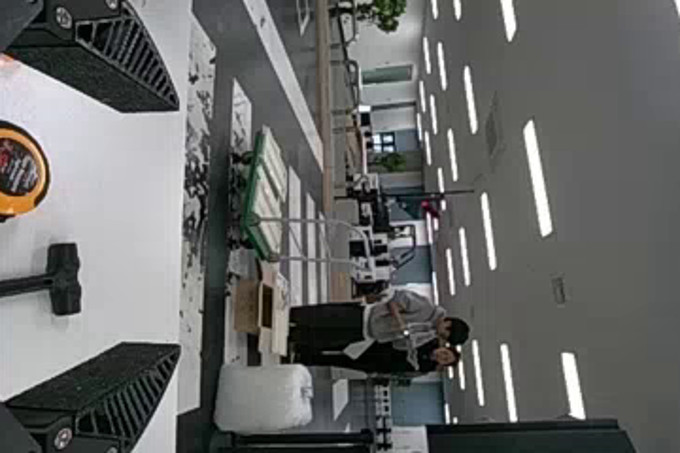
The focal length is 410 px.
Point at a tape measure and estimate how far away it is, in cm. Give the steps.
Position in the image: (17, 168)
Edge pixels: (16, 126), (19, 215)
Apparent size = √((19 − 16)² + (215 − 126)²) = 89 px
Actual size ≈ 7.1 cm
Distance = focal length × actual size / apparent size = 410 × 7.1 / 89 = 32.7 cm
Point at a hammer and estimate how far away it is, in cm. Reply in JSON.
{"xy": [59, 280], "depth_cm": 38.6}
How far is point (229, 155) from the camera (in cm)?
290.8
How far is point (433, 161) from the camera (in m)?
10.045
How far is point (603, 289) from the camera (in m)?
3.226
